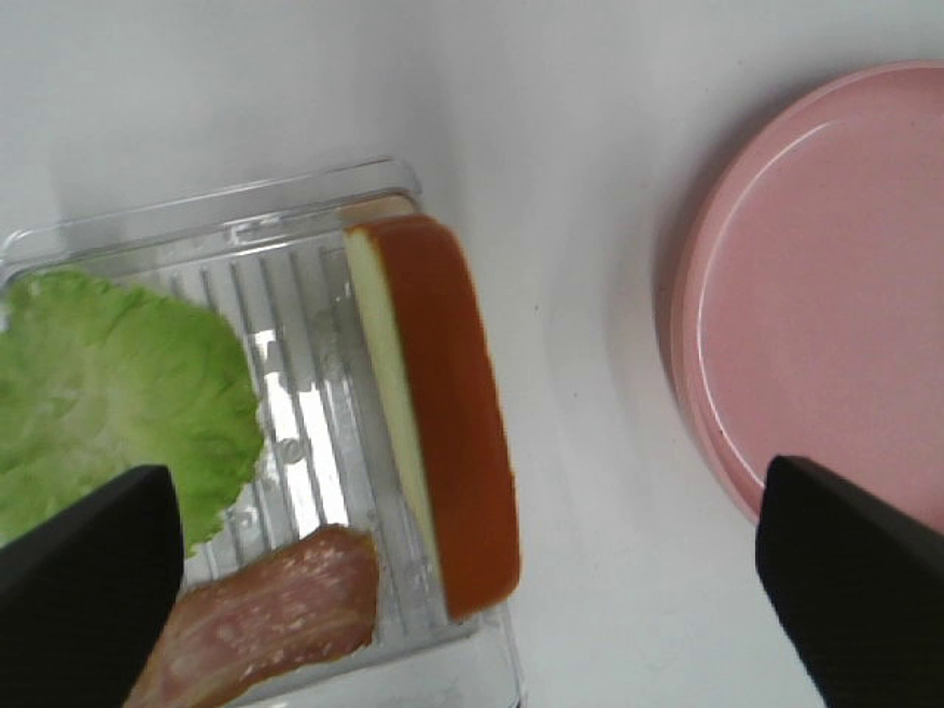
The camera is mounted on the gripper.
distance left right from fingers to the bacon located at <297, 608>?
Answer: 6.5 cm to the left
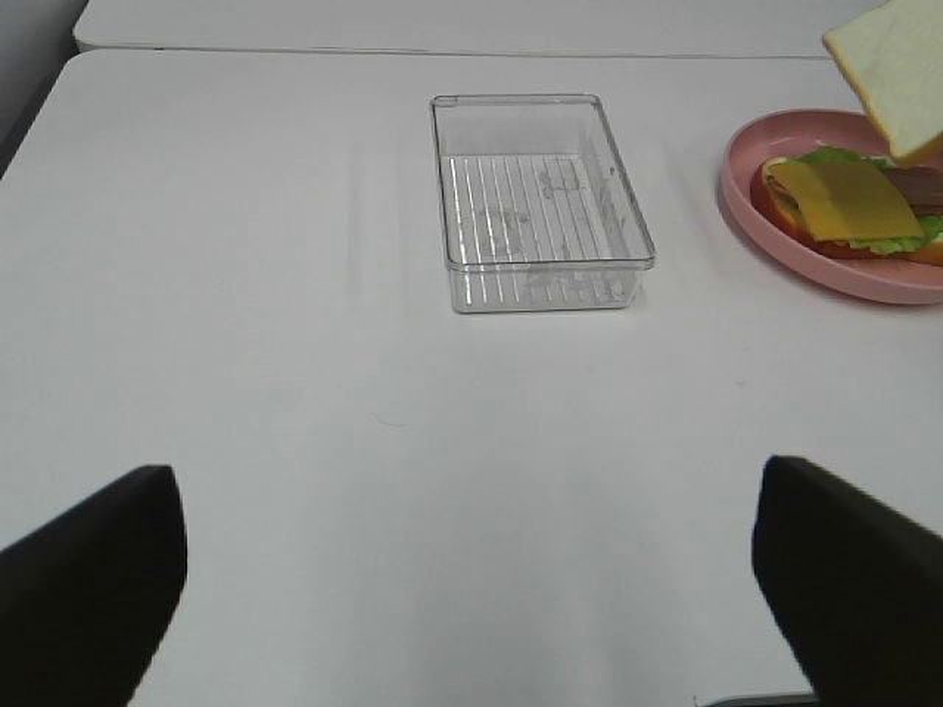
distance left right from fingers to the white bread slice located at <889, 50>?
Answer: 25.7 cm to the right
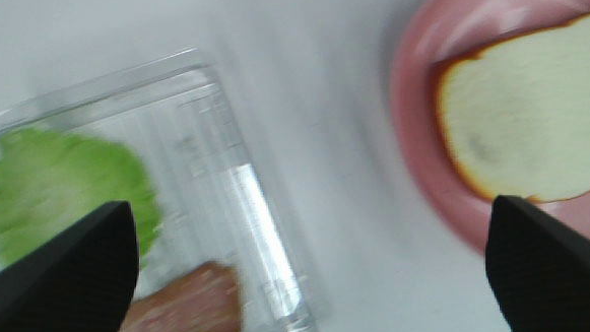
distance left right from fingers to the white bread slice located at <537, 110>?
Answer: 13.8 cm to the right
